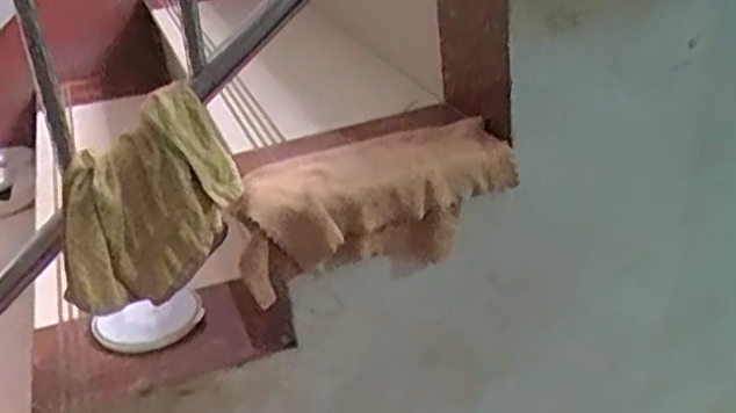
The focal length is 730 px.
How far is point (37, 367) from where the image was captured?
0.770 meters

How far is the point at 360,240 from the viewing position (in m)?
0.712

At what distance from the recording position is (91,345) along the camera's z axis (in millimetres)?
797

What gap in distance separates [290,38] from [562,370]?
75.3cm

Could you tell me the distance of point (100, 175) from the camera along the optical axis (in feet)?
2.097

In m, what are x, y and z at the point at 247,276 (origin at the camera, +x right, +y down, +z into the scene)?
(-0.112, 0.065, 0.681)

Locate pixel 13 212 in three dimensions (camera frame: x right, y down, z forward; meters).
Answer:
(-0.626, 0.011, 1.294)

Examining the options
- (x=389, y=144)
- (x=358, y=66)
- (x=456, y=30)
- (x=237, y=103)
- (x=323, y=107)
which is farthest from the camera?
(x=323, y=107)

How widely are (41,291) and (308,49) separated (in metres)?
0.665

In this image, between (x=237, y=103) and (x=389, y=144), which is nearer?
(x=389, y=144)

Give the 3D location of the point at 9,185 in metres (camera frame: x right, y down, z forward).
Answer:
(-0.638, -0.038, 1.306)

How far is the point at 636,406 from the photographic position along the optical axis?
127.3cm

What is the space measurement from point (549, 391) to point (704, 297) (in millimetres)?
438

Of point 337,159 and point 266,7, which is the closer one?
point 266,7

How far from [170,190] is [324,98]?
0.673 m

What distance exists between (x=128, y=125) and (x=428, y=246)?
0.642 metres

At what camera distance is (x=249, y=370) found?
30.38 inches

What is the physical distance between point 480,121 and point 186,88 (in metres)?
0.314

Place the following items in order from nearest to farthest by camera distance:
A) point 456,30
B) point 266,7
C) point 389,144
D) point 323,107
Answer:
1. point 266,7
2. point 456,30
3. point 389,144
4. point 323,107

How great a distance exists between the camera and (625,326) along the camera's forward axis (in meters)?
1.150

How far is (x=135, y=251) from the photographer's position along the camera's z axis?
68.7 cm

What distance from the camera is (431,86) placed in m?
0.809

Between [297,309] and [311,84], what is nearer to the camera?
[297,309]
